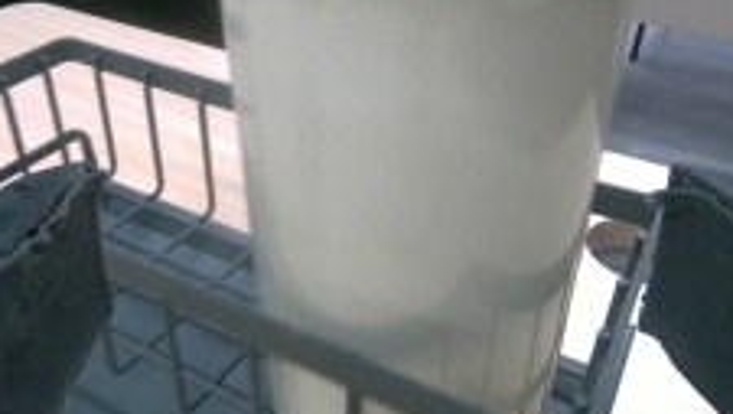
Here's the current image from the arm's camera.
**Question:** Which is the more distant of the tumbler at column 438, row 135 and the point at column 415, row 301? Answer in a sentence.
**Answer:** Out of the tumbler at column 438, row 135 and the point at column 415, row 301, the one further from the camera is the point at column 415, row 301.

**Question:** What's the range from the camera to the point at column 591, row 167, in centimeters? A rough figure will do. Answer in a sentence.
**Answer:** The range from the camera to the point at column 591, row 167 is 14 centimeters.

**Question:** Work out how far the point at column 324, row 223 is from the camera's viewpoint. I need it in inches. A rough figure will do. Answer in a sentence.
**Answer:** In this image, the depth of the point at column 324, row 223 is roughly 5 inches.

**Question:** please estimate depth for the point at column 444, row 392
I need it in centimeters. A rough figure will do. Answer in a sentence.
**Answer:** The point at column 444, row 392 sits 14 centimeters from the camera.

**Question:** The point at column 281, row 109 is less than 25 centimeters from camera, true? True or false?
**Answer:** True

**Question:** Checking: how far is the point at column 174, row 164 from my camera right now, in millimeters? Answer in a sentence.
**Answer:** The range from the camera to the point at column 174, row 164 is 388 millimeters.

